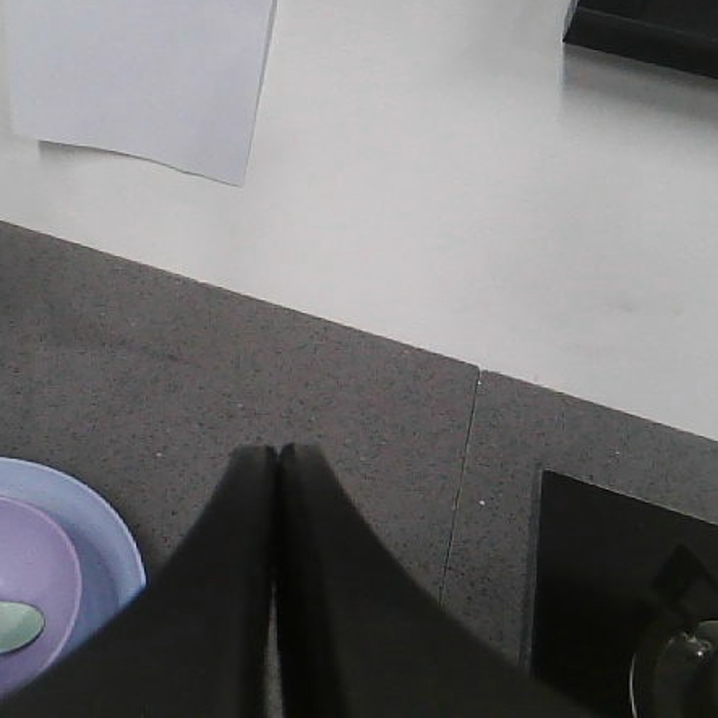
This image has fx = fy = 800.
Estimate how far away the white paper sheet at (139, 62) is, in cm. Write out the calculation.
Real size ≈ 21.2 cm
Edges: (10, 62), (263, 62)
Size in pixels = 263 − 10 = 253 px
Distance from the camera = focal length × real size / size in pixels = 800 × 21.2 / 253 = 67.0 cm
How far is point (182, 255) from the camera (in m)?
0.764
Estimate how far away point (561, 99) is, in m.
0.576
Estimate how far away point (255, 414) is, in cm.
64.7
